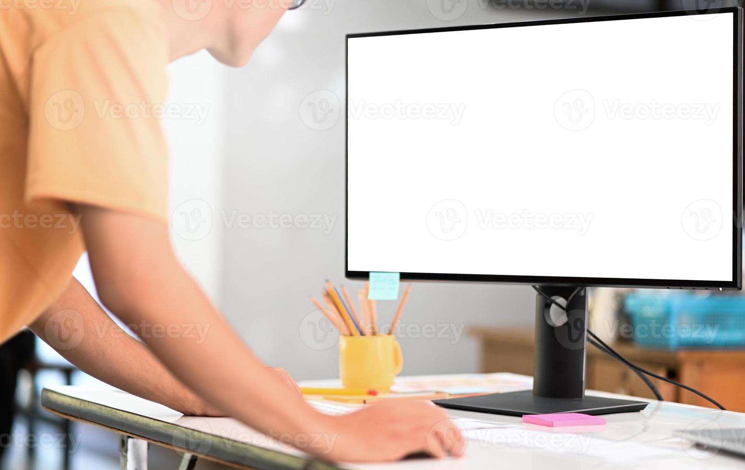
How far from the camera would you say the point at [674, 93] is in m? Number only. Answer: 1.70
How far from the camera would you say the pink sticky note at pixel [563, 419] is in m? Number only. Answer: 1.60
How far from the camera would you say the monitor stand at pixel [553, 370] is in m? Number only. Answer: 1.79
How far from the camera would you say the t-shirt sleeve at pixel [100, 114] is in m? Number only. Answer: 1.19
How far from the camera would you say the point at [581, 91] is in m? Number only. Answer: 1.75
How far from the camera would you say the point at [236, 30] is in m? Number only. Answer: 1.50
